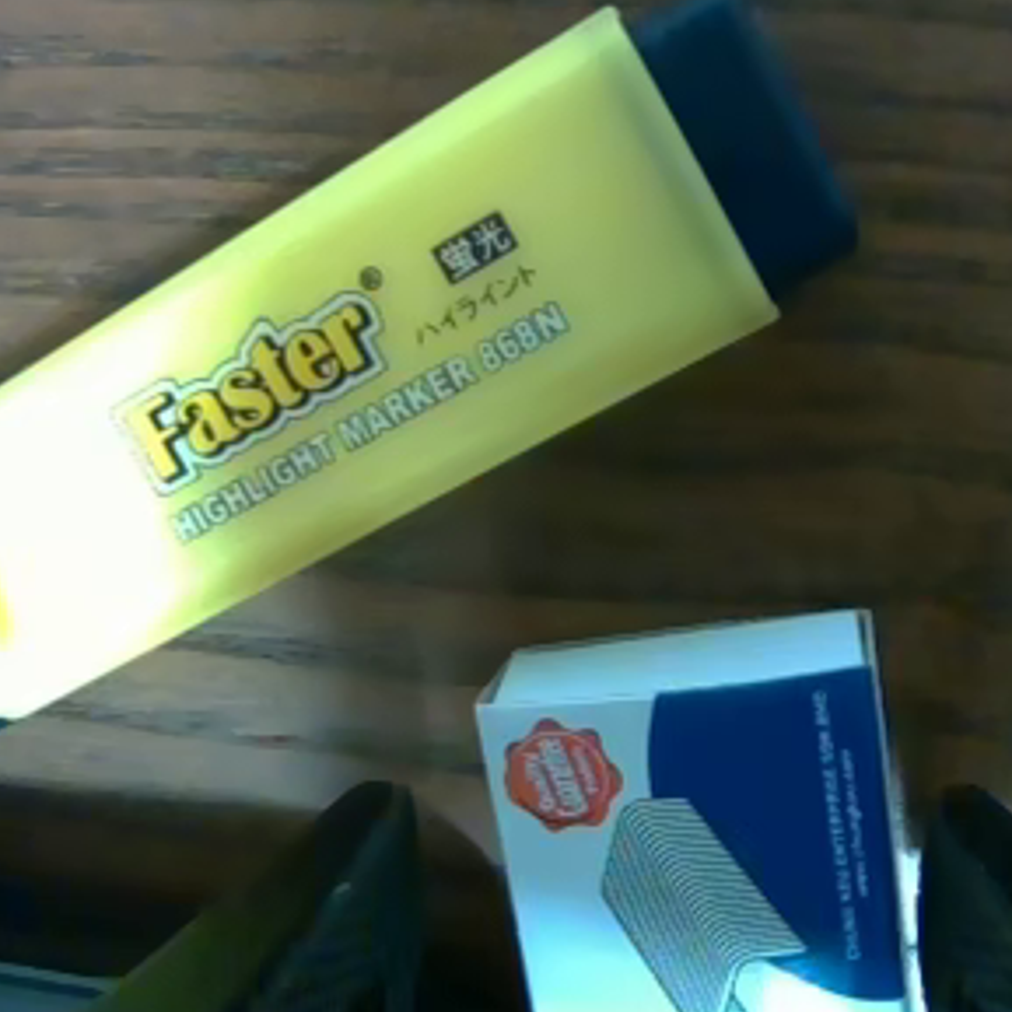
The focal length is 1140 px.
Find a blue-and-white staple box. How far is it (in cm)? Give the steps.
Position in the image: (695, 831)
Edge pixels: (511, 882), (901, 837)
Size in the image = sqrt((901 - 511)^2 + (882 - 837)^2) = 393 px
Real size: about 3.0 cm
Distance from the camera = focal length * real size / size in the image = 1140 * 3.0 / 393 = 8.7 cm
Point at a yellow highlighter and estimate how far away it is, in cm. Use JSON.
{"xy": [236, 407], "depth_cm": 8.5}
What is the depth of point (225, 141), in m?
0.096
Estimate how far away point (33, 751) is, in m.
0.108
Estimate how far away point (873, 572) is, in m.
0.097
